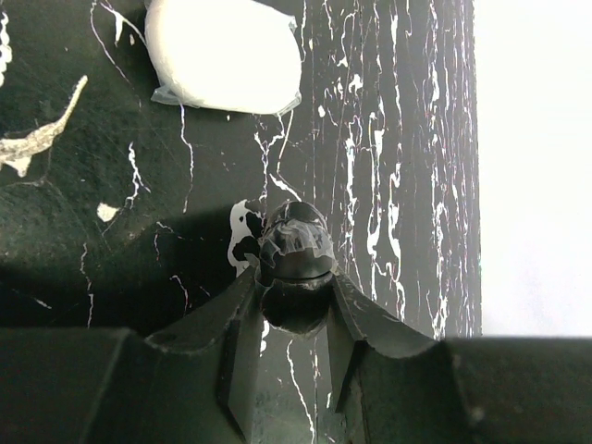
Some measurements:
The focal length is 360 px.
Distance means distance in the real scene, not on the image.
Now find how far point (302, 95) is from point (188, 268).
That's roughly 11.2 cm.

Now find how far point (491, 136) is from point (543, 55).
That's roughly 15.0 cm.

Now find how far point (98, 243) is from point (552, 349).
That's roughly 10.9 cm.

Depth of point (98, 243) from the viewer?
Estimated at 10.4 cm.

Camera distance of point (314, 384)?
The camera is 19.6 cm from point (314, 384).

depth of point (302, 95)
Roughly 19.0 cm from the viewpoint.

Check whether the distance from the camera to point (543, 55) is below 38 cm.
No.

